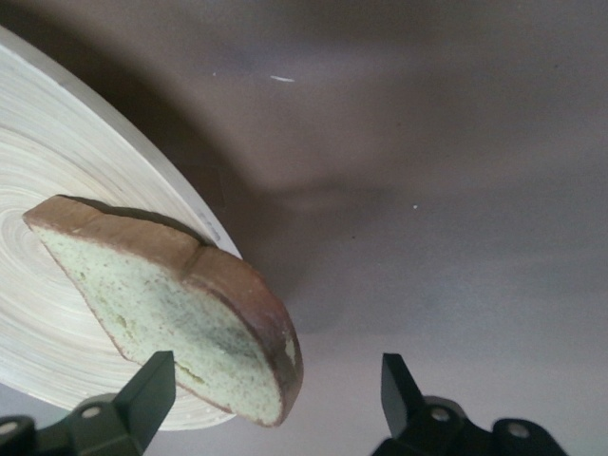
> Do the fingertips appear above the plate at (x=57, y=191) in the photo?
no
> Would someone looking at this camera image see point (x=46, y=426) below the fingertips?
yes
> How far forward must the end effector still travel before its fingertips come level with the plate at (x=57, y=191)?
roughly 0.037 m
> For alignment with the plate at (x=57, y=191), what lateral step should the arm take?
0.119 m to the left
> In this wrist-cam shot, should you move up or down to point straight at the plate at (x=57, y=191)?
up
